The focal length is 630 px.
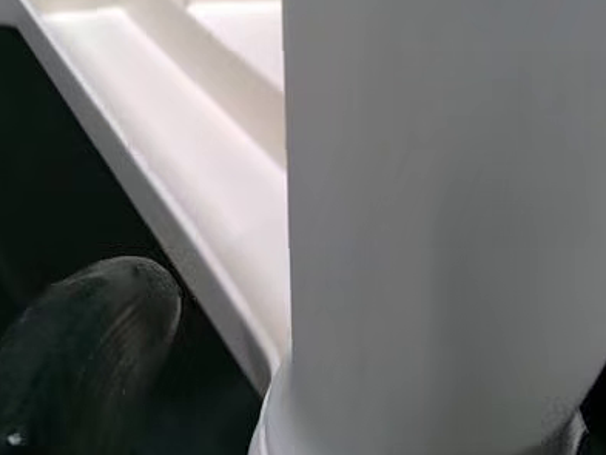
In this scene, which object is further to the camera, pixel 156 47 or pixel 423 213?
pixel 156 47

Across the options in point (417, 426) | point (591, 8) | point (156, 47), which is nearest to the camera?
point (591, 8)

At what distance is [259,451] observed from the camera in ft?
0.316

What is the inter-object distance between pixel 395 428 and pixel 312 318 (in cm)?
1.5

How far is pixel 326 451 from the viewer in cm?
8.0

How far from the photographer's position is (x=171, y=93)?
27.2 cm

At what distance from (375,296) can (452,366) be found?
0.010 meters

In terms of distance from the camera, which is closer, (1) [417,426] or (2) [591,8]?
(2) [591,8]

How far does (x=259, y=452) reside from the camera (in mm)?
96

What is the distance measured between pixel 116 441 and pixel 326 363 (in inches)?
1.02

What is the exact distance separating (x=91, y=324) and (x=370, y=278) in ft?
0.107

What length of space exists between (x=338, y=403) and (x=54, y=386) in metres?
0.032

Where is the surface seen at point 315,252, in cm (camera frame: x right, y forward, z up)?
(0.1, 6.7, -0.3)

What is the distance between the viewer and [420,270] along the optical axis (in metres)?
0.058

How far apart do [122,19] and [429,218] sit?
12.21 inches

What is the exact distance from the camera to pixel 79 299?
74mm

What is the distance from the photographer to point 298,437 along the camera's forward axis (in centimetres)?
8.6

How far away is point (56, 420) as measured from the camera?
0.061 m

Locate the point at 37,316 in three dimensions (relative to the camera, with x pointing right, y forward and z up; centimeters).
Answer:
(-3.0, 7.1, -1.0)

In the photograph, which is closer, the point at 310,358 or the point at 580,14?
the point at 580,14

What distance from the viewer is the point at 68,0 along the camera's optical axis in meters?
0.336

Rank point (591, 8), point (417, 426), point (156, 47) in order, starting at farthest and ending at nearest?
point (156, 47) → point (417, 426) → point (591, 8)

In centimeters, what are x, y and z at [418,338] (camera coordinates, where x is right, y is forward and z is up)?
(1.1, 6.2, -1.1)
